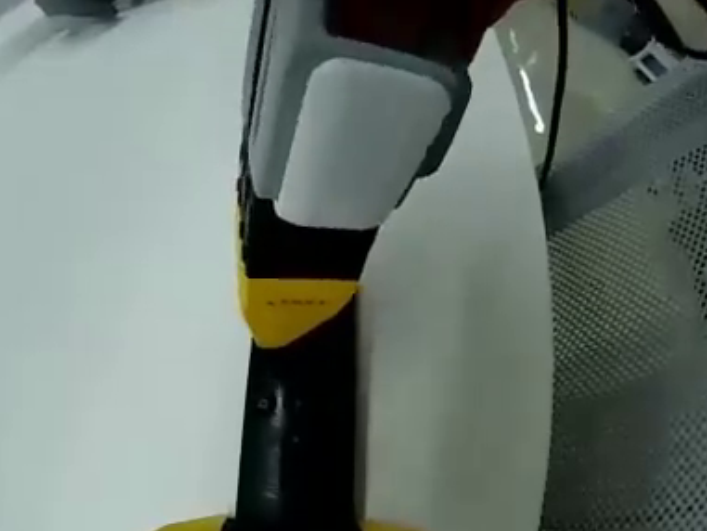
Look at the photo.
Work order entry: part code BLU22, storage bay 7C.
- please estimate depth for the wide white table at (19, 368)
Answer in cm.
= 12.4
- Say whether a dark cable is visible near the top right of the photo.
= Yes, a dark cable hangs down there.
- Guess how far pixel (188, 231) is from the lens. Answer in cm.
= 17.3
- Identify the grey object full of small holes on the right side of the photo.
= It looks like the mesh back of a chair.
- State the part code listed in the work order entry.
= BLU22
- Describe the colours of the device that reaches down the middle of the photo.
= It is mainly black, grey and yellow, with some dark red at the top.
